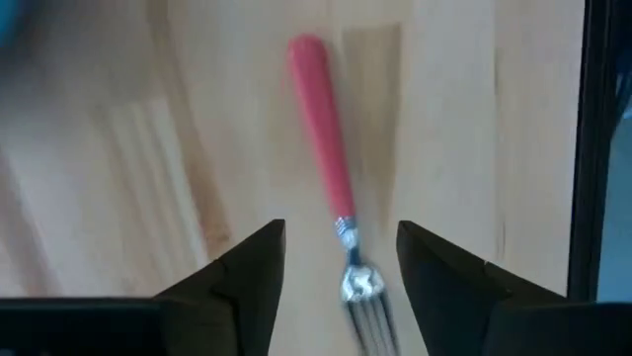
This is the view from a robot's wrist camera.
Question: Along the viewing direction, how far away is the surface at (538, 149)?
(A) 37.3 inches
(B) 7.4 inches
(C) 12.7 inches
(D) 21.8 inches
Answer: B

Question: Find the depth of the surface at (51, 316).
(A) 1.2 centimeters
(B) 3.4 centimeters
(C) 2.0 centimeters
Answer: B

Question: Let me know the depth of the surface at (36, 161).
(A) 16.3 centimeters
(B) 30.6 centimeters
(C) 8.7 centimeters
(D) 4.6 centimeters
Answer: A

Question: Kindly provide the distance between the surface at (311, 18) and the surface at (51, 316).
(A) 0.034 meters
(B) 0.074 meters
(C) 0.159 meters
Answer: C

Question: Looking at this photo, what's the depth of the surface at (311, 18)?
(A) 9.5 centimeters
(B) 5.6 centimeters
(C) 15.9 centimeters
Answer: C

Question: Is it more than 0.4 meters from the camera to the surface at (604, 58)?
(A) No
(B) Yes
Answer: A

